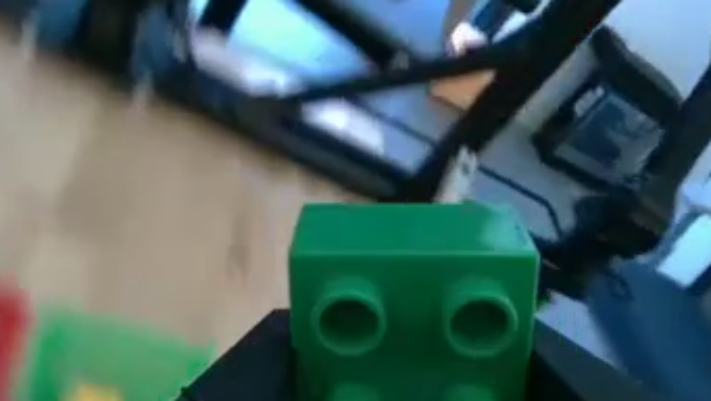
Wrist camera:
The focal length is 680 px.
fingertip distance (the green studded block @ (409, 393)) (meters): 0.020
